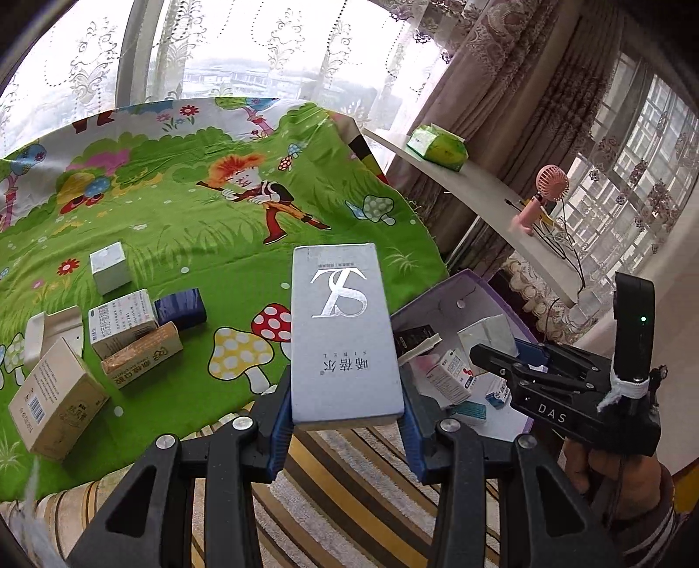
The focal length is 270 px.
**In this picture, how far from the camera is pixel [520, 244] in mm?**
441

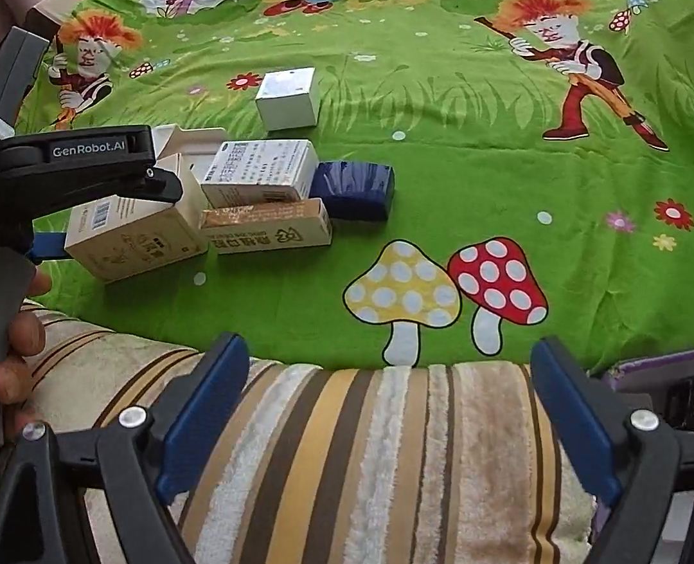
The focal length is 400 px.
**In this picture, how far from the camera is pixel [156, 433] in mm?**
73

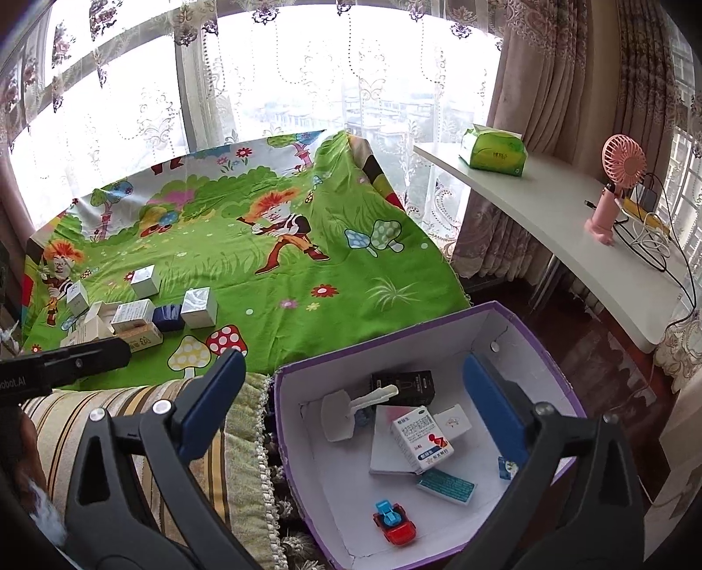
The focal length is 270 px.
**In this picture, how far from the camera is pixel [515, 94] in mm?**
579

